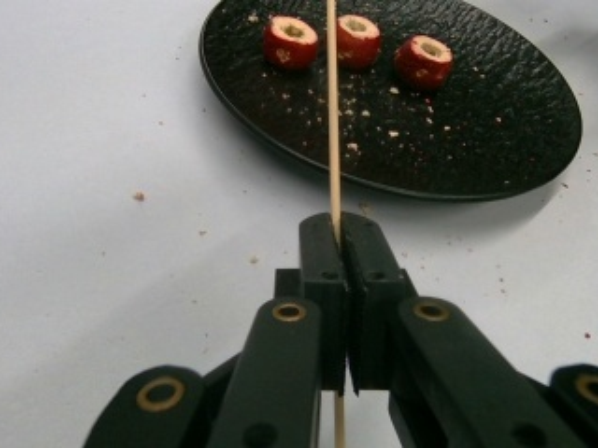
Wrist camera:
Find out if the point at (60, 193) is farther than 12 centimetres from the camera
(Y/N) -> Y.
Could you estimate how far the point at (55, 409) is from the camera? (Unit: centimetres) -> 11.7
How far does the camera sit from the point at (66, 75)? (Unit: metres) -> 0.207
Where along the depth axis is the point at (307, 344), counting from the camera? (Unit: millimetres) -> 64
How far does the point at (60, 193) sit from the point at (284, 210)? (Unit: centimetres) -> 9.2
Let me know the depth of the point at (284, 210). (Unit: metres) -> 0.175
